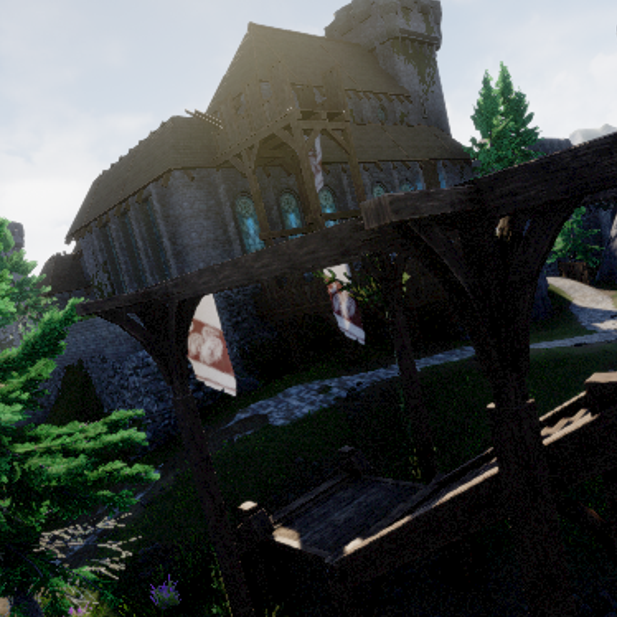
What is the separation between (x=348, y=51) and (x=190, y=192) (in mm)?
23931

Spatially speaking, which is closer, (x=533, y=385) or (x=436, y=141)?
(x=533, y=385)

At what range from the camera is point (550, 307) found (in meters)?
39.8

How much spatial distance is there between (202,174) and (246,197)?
2.71 m

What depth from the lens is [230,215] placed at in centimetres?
2776

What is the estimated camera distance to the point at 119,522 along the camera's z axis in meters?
16.6

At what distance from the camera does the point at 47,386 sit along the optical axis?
34.7 metres

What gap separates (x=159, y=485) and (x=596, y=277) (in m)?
50.8

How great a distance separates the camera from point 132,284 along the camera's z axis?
107 feet

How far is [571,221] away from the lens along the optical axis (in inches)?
1981

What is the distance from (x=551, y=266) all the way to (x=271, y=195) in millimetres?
48209

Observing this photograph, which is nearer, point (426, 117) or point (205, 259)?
point (205, 259)

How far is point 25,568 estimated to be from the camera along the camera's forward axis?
769cm

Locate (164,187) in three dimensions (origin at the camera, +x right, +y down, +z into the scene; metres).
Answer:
(-7.17, -6.08, 27.85)

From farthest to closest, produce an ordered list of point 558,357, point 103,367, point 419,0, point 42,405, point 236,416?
point 419,0 → point 42,405 → point 103,367 → point 558,357 → point 236,416

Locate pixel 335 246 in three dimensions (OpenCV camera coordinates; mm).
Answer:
(298, -625, 5431)

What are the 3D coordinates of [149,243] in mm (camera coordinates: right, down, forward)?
(-8496, -3475, 29801)

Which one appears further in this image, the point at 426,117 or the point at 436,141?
the point at 426,117

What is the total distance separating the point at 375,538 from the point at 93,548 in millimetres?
11648

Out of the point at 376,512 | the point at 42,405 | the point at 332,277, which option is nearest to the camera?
the point at 376,512

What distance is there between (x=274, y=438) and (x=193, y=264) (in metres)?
12.8

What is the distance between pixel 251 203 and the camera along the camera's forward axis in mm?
29304

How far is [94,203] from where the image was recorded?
35.3 meters
